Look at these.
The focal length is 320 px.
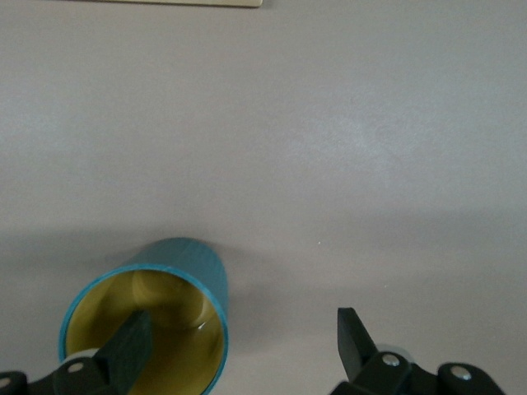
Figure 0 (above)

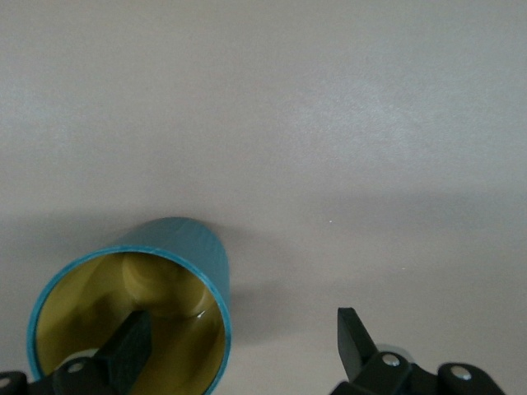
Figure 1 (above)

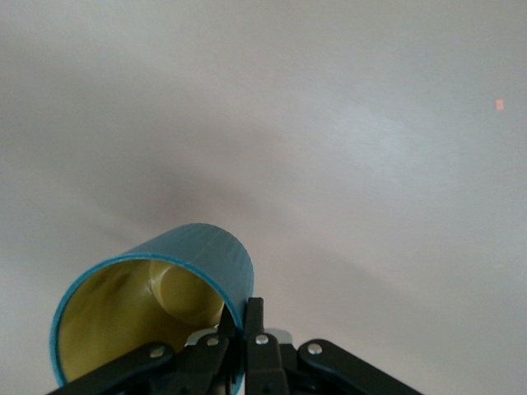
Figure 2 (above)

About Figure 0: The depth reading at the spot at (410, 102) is 260mm.
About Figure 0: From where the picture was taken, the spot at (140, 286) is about 237mm away.
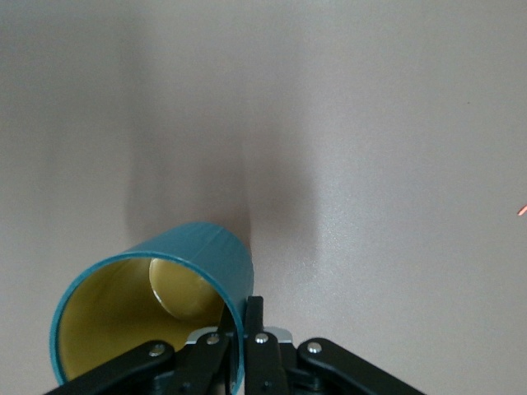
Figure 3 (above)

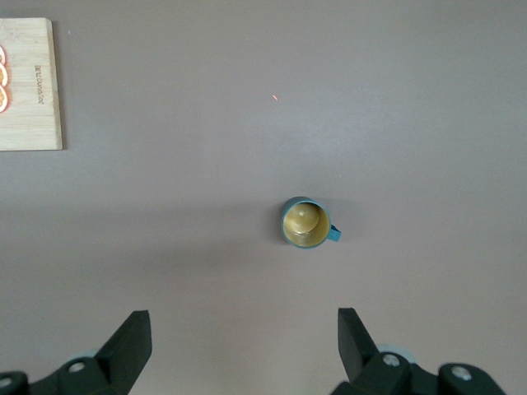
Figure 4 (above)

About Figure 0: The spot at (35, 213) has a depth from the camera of 236mm.
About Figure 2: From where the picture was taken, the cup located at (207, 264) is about 140mm away.
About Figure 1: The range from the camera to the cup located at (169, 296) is 216mm.
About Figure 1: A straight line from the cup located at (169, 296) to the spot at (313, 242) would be 108mm long.
